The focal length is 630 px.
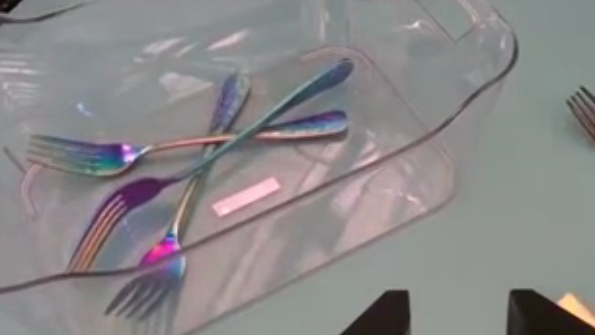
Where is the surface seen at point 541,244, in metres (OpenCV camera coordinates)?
(0.137, 0.043, 0.337)

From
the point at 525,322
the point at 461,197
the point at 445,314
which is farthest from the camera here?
the point at 461,197

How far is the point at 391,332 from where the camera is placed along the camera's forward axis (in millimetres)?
84

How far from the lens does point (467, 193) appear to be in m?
0.36

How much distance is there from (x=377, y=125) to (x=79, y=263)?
187 millimetres

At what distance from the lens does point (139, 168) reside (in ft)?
1.27

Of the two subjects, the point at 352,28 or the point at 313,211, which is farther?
the point at 352,28

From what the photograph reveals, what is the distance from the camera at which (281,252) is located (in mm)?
347

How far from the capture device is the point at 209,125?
1.318ft

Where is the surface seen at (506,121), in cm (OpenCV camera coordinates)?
(13.4, -3.0, 39.2)

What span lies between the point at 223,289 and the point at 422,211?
11.8 cm

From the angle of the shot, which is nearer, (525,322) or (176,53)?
(525,322)

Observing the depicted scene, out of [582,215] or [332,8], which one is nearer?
[582,215]

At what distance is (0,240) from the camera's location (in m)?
0.37

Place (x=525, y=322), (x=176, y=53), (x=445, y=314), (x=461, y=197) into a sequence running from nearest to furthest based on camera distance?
(x=525, y=322), (x=445, y=314), (x=461, y=197), (x=176, y=53)

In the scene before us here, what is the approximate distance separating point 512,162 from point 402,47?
0.12 meters

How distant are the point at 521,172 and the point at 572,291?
0.268 ft

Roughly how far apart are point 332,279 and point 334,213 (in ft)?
0.14

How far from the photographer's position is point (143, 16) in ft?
1.55

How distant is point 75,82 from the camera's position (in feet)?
1.43

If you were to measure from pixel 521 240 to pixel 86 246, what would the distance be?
0.777 ft

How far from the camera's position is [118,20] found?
0.47 m

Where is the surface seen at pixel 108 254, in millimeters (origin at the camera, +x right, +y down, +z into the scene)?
(-99, 47, 353)
